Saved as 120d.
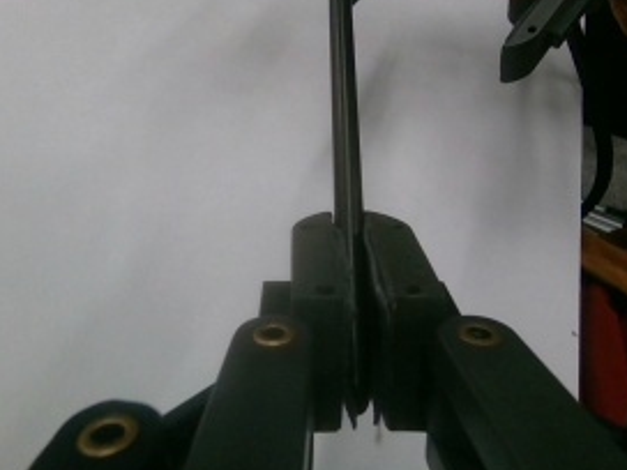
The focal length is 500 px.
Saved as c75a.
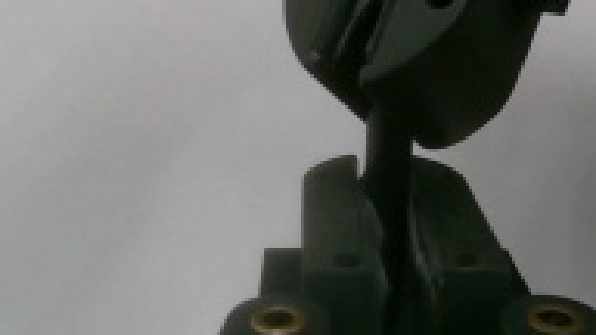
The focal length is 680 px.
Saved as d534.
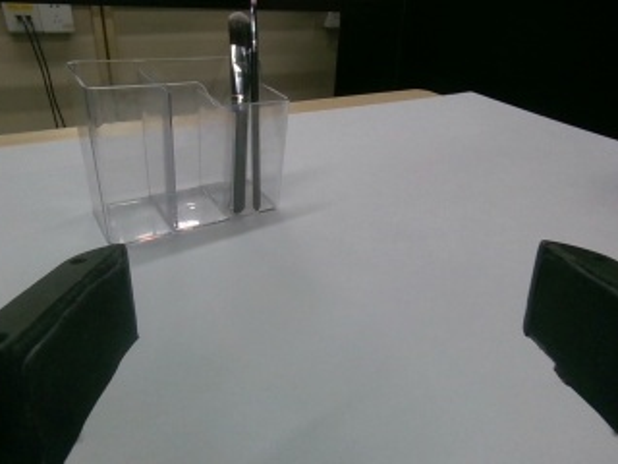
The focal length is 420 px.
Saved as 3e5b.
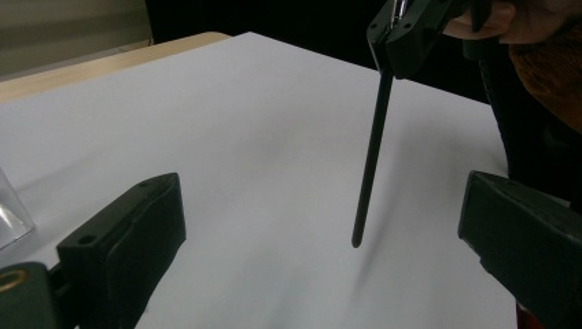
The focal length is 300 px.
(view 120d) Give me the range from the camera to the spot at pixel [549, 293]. About 23.0 cm.
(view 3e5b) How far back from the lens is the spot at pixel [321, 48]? Estimated at 105.8 cm.
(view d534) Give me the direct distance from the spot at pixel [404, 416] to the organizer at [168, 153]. Somewhere around 19.0 cm.
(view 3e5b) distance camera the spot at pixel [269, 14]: 112.6 cm or so.
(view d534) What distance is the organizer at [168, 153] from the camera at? It's roughly 24.8 cm from the lens.
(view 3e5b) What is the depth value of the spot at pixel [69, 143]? Somewhere near 27.6 cm.
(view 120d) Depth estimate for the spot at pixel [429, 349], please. 7.6 cm or so.
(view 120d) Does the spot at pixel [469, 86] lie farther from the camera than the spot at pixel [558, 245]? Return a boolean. true
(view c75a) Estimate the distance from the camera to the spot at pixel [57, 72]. The depth is 27.9 cm.
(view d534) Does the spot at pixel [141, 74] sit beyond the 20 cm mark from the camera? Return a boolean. true
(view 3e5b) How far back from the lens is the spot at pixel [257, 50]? The camera is 54.7 cm from the spot at pixel [257, 50].
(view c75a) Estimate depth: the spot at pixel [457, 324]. Roughly 7.7 cm.
